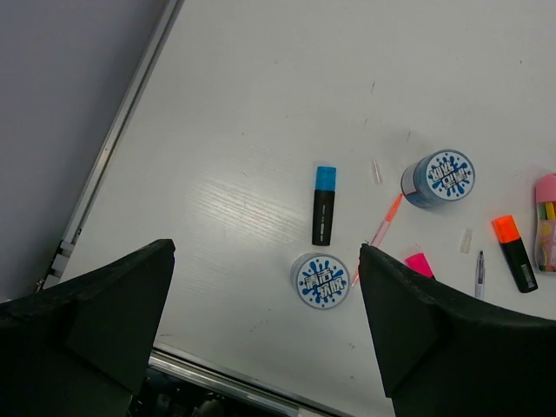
Question: Need depth of point (129,46) from the camera.
Answer: 19.0 inches

Question: Is point (351,159) nearer the camera than point (104,272), or is it the reverse?
Answer: point (104,272)

Question: Depth estimate for point (404,90), please.
Answer: 19.1 inches

Question: What's the spatial distance between point (104,272) and point (351,159)?
Answer: 16.1 inches

Question: What's the straight distance from point (404,90) over to point (526,212)?
Answer: 9.5 inches

Question: Under 2 inches from the camera, point (87,348)? Answer yes or no.
Answer: no

Question: Estimate the distance from the camera to point (175,212).
Answer: 18.0 inches

Question: Based on this photo, what's the distance between point (87,348) and point (129,46)?
Answer: 20.0 inches

